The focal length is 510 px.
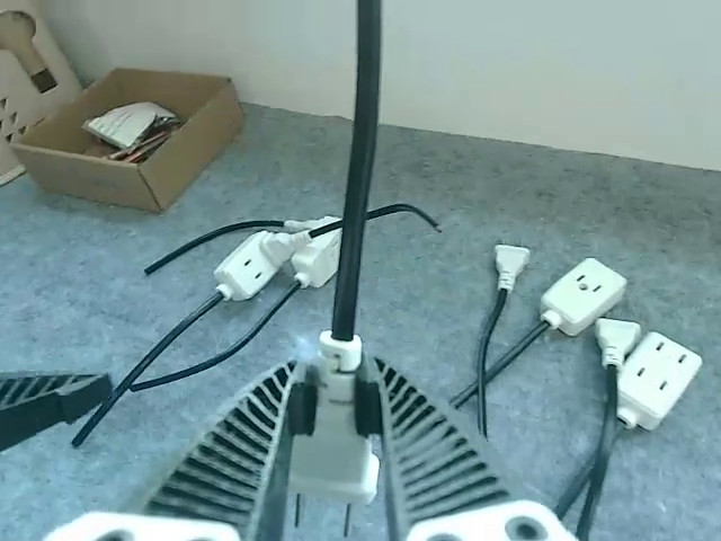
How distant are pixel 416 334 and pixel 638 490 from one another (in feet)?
0.474

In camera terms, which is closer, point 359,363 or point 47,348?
point 359,363

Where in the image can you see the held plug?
(332, 451)

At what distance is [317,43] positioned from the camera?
0.464 meters

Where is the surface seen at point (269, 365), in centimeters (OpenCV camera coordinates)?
(-6.6, 6.0, 32.3)

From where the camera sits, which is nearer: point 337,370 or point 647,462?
point 337,370

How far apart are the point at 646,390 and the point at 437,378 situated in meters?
0.110

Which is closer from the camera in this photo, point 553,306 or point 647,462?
point 647,462

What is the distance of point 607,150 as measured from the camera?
0.426 meters

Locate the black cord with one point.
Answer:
(359, 169)

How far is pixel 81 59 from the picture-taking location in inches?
23.86

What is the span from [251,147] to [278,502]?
1.456 ft

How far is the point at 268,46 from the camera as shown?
0.488m

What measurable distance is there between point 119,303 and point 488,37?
0.346m

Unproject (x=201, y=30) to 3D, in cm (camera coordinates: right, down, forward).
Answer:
(-17.1, -23.9, 50.6)

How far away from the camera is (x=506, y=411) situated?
0.936 ft

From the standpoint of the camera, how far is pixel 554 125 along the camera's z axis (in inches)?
16.89

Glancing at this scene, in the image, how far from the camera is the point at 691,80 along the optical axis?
364mm

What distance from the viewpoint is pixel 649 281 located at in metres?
0.334
